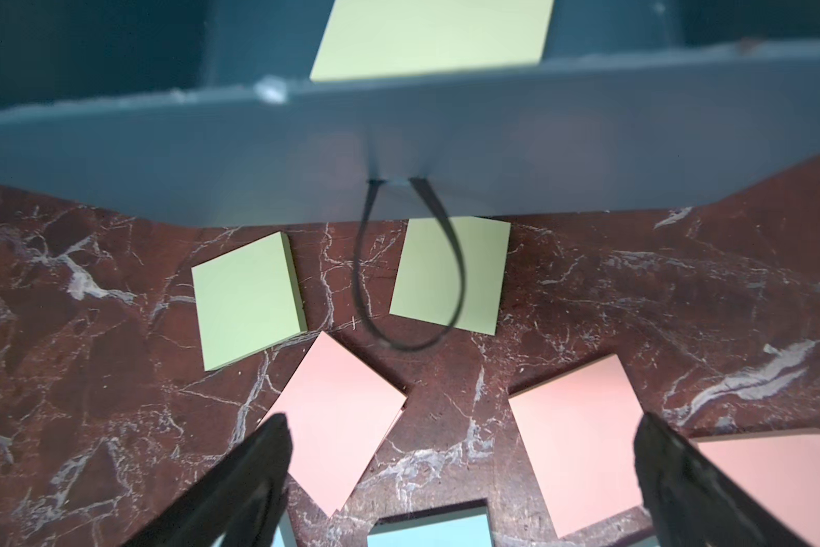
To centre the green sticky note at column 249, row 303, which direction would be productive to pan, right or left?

Left.

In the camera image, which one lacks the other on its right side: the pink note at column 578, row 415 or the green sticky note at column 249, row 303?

The pink note.

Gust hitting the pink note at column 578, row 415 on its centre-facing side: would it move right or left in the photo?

Right.

